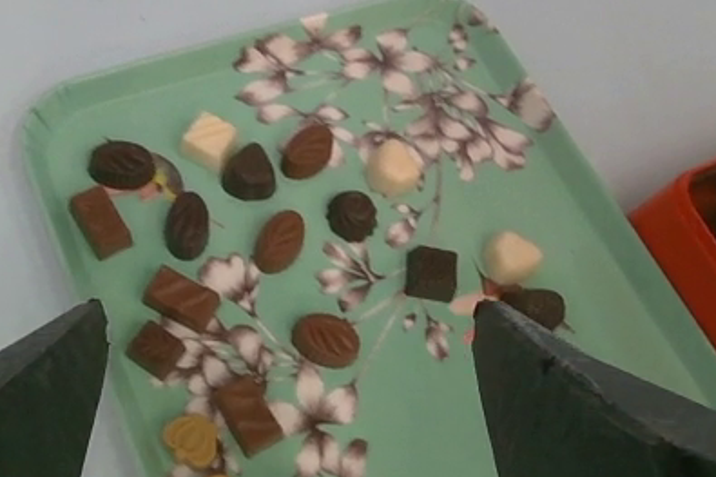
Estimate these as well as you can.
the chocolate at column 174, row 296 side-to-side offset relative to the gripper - Left by 58 mm.
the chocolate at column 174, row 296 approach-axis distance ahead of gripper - 119 mm.
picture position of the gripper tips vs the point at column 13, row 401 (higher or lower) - Higher.
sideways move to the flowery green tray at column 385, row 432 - Right by 46 mm.
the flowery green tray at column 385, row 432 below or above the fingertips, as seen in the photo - Below.
